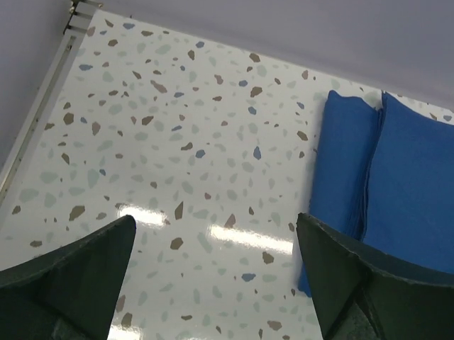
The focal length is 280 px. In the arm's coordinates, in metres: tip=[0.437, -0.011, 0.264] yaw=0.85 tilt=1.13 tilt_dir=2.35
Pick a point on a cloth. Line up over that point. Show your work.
Cloth: pixel (350, 125)
Going straight down, the gripper lands at: (196, 239)
Gap right in the picture ≈ 0.249 m
Gap up in the picture ≈ 0.187 m
Picture right, in the arm's axes = (cos(yaw), sin(yaw)) = (cos(0.85), sin(0.85)) = (0.660, 0.751)
Picture up, in the arm's axes = (-sin(yaw), cos(yaw)) = (-0.751, 0.660)
Move = gap right × picture right + gap up × picture up = 0.249 × (0.660, 0.751) + 0.187 × (-0.751, 0.660) = (0.024, 0.310) m
Target = tip + move = (0.437, -0.011) + (0.024, 0.310) = (0.461, 0.299) m
Length of the move = √(0.024² + 0.310²) = 0.311 m
Lined up before moving (within 0.02 m)? 0.311 ≥ 0.02, so no
